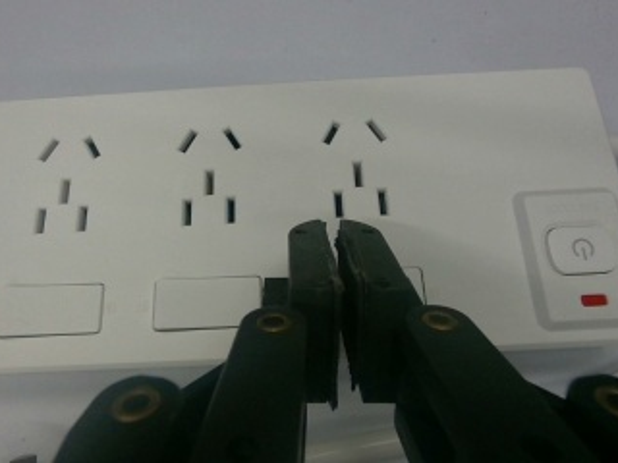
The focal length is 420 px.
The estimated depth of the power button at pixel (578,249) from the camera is 11.5 cm.
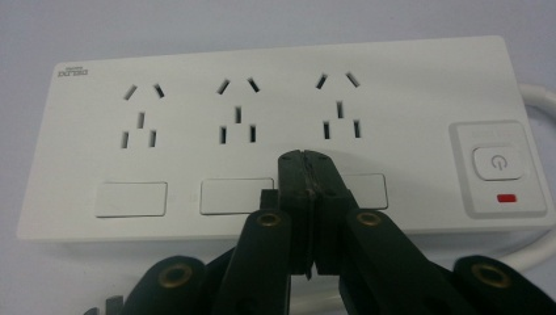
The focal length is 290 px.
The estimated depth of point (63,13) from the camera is 18.1 cm.
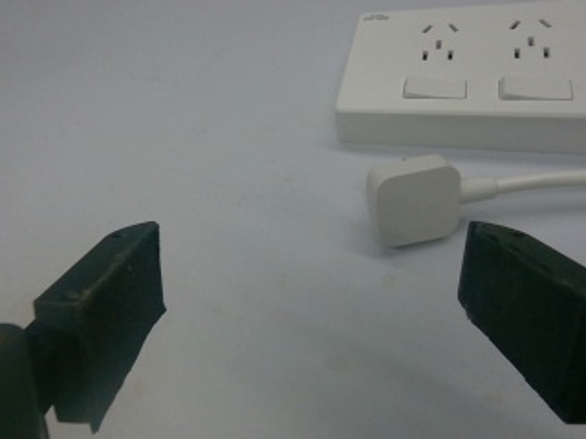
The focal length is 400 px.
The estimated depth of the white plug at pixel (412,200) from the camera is 16.8 cm.
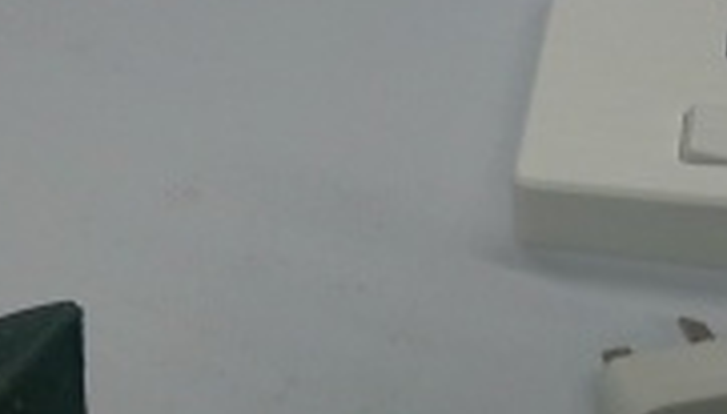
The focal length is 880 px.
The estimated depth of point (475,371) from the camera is 19.3 cm.
